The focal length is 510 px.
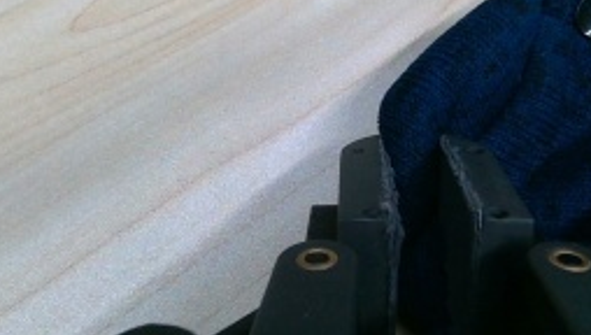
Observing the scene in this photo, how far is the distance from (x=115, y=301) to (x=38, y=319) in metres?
0.013

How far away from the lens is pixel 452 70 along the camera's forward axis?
88mm

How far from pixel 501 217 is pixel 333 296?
0.087 feet

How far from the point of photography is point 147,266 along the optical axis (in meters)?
0.107

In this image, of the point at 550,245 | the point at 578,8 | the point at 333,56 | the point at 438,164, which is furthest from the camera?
the point at 333,56

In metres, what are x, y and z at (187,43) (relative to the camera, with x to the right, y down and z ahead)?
(-0.026, -0.031, 0.130)

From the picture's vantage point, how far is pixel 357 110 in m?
0.125

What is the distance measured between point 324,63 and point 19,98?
0.070m

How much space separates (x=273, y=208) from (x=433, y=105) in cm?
4.4

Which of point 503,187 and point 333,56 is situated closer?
point 503,187

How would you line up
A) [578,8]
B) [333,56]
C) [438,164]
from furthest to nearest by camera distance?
[333,56] → [578,8] → [438,164]

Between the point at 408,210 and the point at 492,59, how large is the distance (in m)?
0.033

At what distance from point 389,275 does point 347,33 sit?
7.8 centimetres

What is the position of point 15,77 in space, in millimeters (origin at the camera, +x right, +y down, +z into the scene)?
(-63, -21, 124)

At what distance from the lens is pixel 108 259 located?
0.107 meters

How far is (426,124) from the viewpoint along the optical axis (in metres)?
0.087

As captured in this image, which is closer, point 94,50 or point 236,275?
point 236,275

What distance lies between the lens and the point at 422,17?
0.456ft

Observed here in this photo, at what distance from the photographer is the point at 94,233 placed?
0.359 feet

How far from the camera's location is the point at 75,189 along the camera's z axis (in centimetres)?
11.3

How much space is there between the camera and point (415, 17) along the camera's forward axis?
0.455ft

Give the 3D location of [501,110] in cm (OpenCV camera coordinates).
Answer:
(4.1, -1.1, 9.5)

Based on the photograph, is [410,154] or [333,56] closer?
[410,154]
